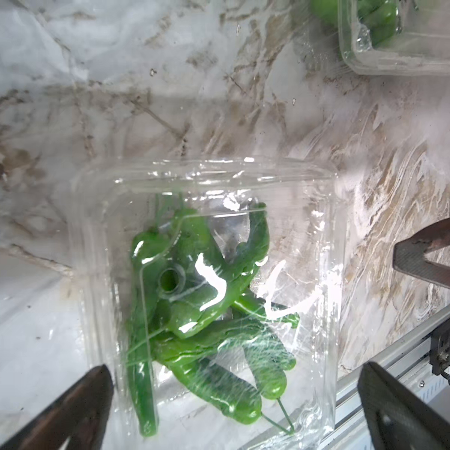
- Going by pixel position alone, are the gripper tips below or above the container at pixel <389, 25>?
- below
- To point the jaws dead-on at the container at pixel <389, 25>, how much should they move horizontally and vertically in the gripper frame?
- right by 9.8 cm, then up by 12.6 cm
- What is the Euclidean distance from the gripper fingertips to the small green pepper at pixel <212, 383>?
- 5.8 cm
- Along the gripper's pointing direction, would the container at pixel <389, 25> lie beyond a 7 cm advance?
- yep
